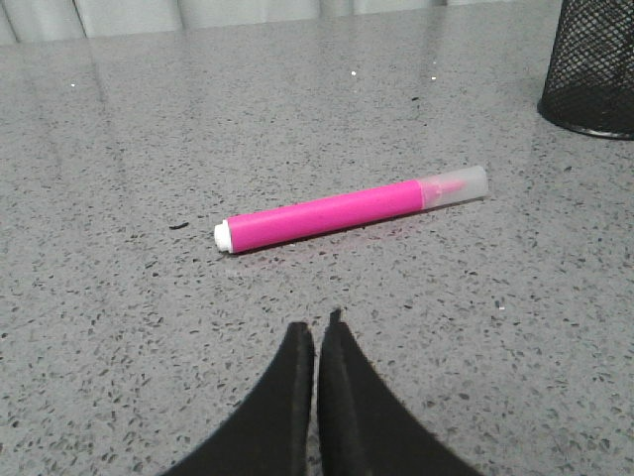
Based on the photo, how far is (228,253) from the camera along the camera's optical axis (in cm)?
21.8

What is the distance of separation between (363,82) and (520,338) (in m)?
0.267

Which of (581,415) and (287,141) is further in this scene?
(287,141)

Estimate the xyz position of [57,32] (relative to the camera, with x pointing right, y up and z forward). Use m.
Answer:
(-0.281, 0.201, 0.533)

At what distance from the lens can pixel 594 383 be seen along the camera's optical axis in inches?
6.09

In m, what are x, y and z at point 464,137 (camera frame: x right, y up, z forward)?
(0.090, 0.050, 0.300)

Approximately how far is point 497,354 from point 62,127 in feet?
1.040

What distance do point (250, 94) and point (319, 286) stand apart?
0.225 m

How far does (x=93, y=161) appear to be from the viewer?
0.979ft

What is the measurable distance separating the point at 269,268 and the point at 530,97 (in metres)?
0.242

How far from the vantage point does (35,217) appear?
250 millimetres

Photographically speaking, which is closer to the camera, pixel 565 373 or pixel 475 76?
pixel 565 373

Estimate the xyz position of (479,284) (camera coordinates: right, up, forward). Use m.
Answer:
(0.064, -0.026, 0.194)

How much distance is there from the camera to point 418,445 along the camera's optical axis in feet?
0.224

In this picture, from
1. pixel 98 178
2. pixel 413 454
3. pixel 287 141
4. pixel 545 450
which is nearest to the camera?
pixel 413 454

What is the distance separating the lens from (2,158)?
1.013 feet

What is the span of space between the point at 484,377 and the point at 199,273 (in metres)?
0.119

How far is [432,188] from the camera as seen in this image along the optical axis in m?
0.232

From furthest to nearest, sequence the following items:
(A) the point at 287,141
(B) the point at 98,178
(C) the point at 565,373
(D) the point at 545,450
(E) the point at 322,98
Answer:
(E) the point at 322,98
(A) the point at 287,141
(B) the point at 98,178
(C) the point at 565,373
(D) the point at 545,450

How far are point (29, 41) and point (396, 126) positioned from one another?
1.466ft

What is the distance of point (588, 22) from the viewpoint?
0.270m

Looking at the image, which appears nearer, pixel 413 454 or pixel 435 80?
pixel 413 454

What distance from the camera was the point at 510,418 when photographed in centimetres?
14.6
